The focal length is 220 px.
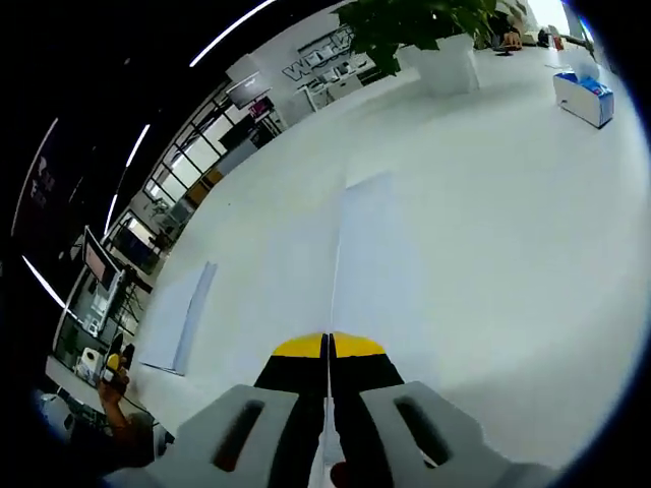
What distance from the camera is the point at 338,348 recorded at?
0.09 meters

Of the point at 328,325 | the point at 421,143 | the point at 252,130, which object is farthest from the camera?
the point at 252,130

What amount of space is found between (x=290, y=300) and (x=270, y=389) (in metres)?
0.18

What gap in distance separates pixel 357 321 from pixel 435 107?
452 mm

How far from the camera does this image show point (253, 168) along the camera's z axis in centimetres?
89.5

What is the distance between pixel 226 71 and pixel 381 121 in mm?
5573

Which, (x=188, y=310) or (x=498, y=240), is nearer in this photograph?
(x=498, y=240)

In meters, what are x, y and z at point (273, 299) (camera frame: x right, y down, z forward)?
(-0.066, 0.073, 0.255)

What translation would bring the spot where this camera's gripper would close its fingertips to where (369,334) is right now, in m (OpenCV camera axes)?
(0.024, 0.022, 0.034)

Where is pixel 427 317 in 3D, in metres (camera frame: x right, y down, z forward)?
(0.077, 0.059, 0.143)

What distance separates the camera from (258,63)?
3.53 metres

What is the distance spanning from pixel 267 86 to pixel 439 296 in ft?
10.90

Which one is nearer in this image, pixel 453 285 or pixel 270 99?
pixel 453 285

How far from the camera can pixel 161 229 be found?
15.600 ft

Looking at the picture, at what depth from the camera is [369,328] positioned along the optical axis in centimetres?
16.5

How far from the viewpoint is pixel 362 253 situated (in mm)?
223

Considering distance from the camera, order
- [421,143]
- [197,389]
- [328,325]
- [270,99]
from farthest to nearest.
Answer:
[270,99] > [421,143] > [197,389] > [328,325]

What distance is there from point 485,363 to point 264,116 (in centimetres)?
326.7

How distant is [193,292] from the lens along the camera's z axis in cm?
39.1

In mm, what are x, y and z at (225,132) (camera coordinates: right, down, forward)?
(-2682, -2871, 4717)

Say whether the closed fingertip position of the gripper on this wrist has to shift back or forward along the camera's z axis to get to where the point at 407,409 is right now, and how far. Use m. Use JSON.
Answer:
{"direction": "back", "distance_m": 0.077}

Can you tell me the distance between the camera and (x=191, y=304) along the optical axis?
0.37 m

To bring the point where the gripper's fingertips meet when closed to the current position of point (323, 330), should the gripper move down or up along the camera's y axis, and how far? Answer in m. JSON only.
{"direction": "down", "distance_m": 0.028}

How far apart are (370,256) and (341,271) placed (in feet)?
0.12

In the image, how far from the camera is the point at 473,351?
106 millimetres

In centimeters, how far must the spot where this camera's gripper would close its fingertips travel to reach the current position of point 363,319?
5.2

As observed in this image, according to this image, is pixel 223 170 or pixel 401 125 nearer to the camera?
pixel 401 125
